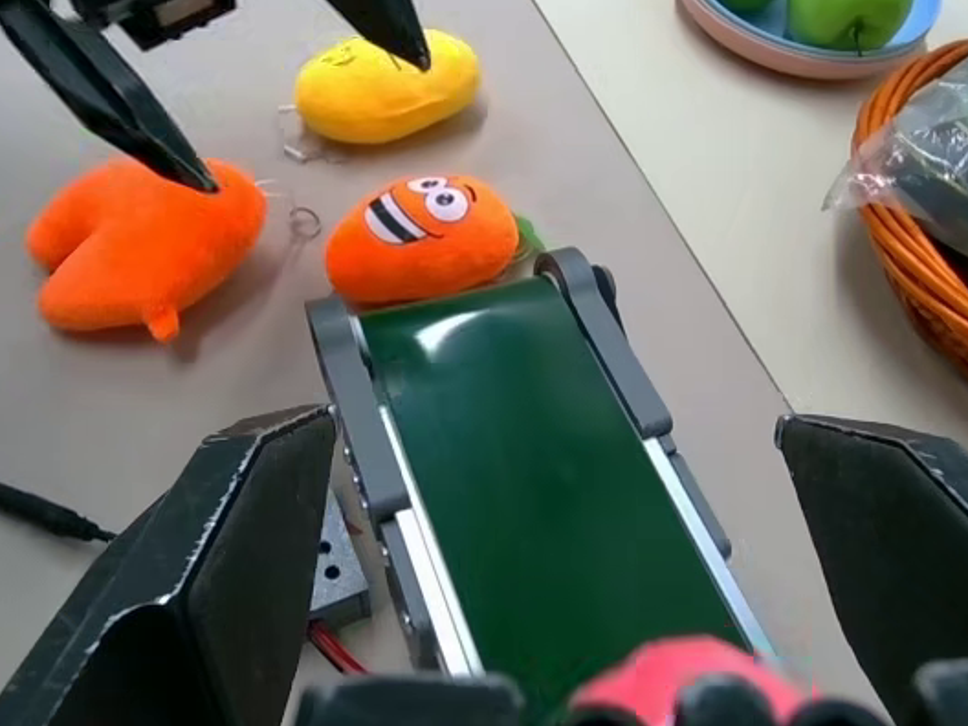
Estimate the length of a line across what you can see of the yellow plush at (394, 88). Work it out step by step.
Physical size ≈ 10.5 cm
Edge pixels: (293, 98), (479, 80)
Size in pixels = sqrt((479 - 293)^2 + (98 - 80)^2) = 187 px
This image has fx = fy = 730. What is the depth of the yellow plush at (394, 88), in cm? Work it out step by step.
Distance from the camera = focal length * physical size / size in pixels = 730 * 10.5 / 187 = 41.0 cm
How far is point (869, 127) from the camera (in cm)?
39.0
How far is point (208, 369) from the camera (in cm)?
32.1
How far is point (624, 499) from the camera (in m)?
0.25
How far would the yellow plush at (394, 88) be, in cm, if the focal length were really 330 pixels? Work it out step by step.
Distance from the camera = focal length * physical size / size in pixels = 330 * 10.5 / 187 = 18.5 cm
